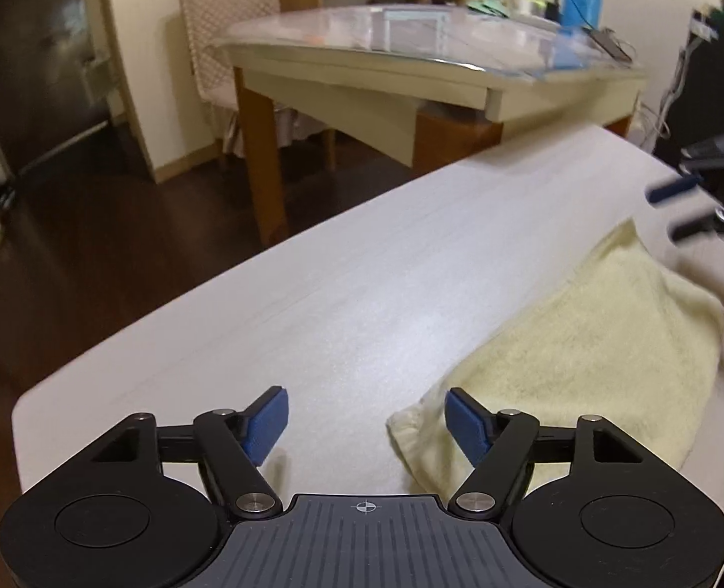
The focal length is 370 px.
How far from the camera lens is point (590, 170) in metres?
0.369

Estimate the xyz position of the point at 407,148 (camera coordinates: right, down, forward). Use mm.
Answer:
(59, -191, 464)

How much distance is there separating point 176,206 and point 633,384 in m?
1.612

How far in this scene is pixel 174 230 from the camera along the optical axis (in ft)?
4.290

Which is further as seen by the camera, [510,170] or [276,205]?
[276,205]

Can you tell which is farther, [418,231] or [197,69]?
[197,69]

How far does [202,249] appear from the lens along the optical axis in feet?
4.037

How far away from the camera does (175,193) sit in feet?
4.836

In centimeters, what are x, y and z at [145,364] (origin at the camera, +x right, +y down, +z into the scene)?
(-13.7, 4.4, 20.6)

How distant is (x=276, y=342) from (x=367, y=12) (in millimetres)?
880

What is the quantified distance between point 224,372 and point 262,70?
45.9cm

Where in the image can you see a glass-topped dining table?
(414, 39)

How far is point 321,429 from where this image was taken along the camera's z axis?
0.598 ft

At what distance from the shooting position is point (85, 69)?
1557 millimetres

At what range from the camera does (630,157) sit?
15.96 inches

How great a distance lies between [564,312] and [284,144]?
1220 millimetres

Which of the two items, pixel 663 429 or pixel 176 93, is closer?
pixel 663 429

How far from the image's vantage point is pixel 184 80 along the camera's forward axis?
1290 millimetres

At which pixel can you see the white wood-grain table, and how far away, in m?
[344, 294], 0.244 m
